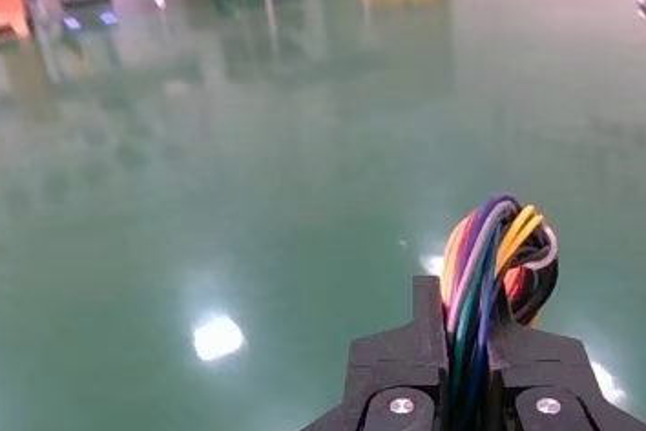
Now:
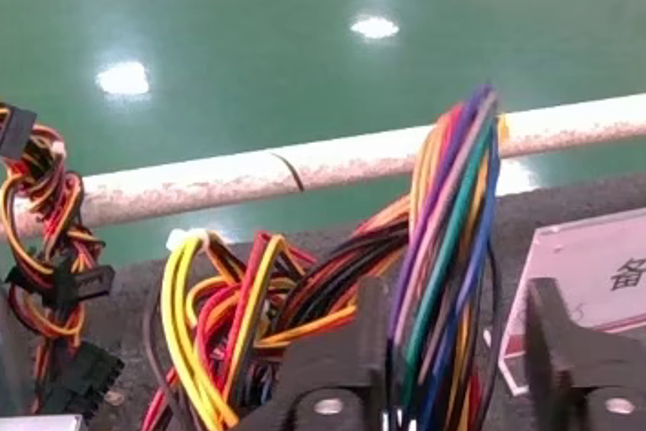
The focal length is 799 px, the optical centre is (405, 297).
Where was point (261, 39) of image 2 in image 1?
[340, 294]
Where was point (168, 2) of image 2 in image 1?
[255, 269]
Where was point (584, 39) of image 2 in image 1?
[640, 261]
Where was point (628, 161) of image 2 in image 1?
out of view
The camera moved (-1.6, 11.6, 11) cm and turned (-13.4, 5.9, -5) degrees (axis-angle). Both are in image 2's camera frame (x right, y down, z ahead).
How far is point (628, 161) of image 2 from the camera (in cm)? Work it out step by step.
Same point in image 1: out of view, so can't triangulate
Depth ≈ 181.0 cm
